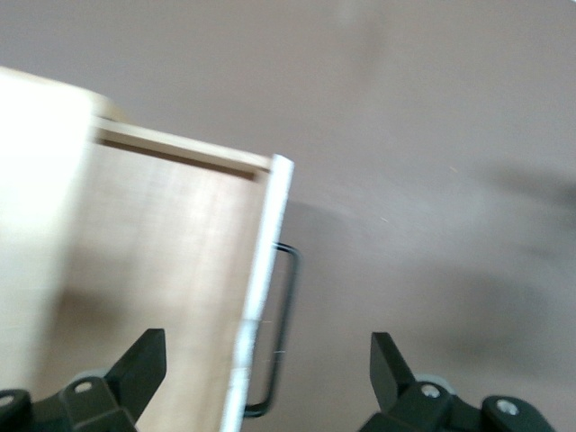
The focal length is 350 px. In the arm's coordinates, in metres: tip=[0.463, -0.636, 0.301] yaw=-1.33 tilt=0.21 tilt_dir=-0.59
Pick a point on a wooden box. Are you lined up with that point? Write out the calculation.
Wooden box: at (35, 224)
Going straight down, the gripper lands at: (256, 305)
Error right in the image ≈ -0.155 m
Error up in the image ≈ 0.066 m
Image right, in the arm's axes = (cos(yaw), sin(yaw)) = (cos(-1.33), sin(-1.33)) = (0.238, -0.971)
Image up, in the arm's axes = (-sin(yaw), cos(yaw)) = (0.971, 0.238)
Move = error right * image right + error up * image up = -0.155 * (0.238, -0.971) + 0.066 * (0.971, 0.238) = (0.027, 0.166) m
New position = tip + move = (0.463, -0.636) + (0.027, 0.166) = (0.490, -0.470) m
Distance to move = sqrt(0.027^2 + 0.166^2) = 0.168 m
Lined up (within 0.02 m)? 0.168 >= 0.02, so no
